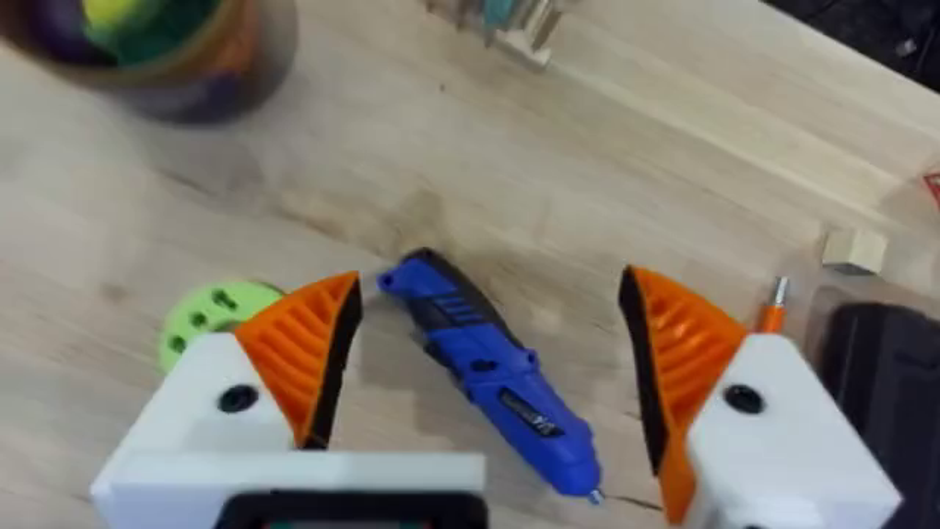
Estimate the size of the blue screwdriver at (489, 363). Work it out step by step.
Actual span ≈ 19.1 cm
Opposite edges: (401, 263), (598, 485)
Span in pixels = √((598 - 401)² + (485 - 263)²) = 297 px
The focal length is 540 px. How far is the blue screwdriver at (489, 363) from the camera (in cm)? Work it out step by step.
Depth = focal length · actual span / span in pixels = 540 · 19.1 / 297 = 34.7 cm
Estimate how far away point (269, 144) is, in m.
0.38
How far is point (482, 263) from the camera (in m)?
0.40
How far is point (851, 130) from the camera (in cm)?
46.0
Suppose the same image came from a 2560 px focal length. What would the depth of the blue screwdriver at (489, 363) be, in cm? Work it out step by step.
Depth = focal length · actual span / span in pixels = 2560 · 19.1 / 297 = 164.6 cm
